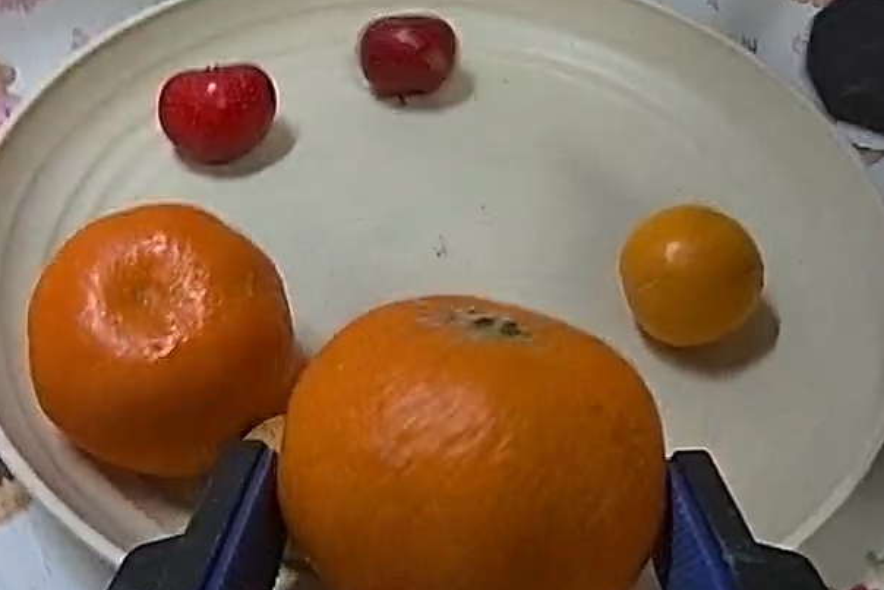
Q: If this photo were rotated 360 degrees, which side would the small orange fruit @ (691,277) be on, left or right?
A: right
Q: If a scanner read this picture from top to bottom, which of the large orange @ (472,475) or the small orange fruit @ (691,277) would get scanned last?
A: the large orange
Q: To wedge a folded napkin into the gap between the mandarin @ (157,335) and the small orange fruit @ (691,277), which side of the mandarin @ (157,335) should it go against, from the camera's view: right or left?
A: right
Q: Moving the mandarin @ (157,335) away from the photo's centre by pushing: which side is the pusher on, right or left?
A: right
